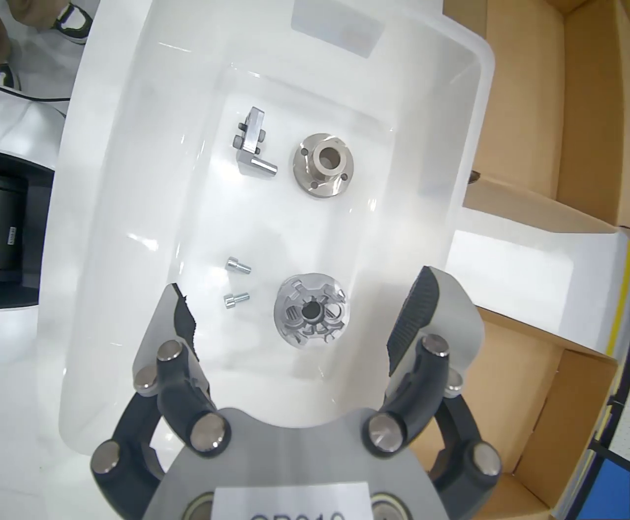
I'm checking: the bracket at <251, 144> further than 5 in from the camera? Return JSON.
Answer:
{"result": true}
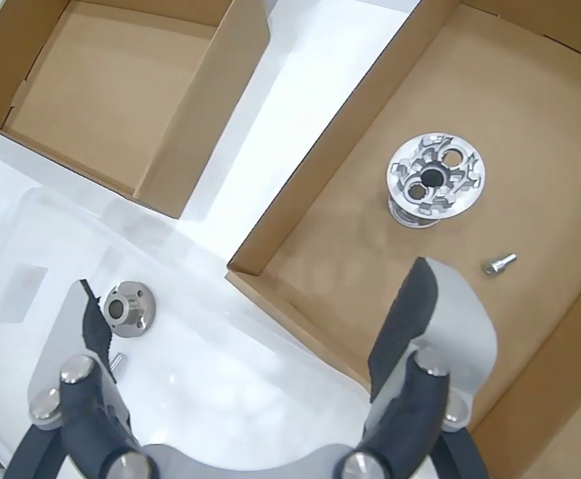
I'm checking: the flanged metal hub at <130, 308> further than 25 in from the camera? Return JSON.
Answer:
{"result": false}
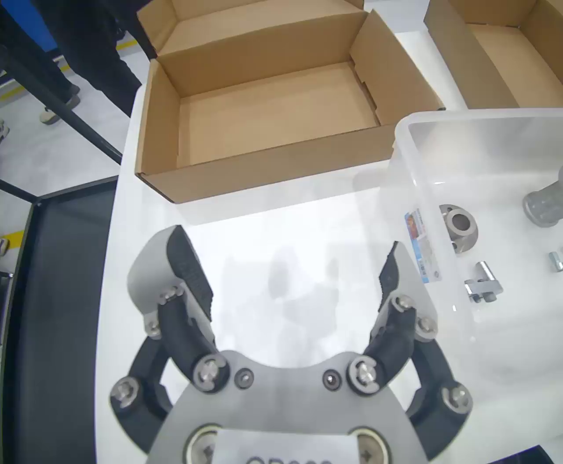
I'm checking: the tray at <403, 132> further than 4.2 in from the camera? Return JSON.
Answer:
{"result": true}
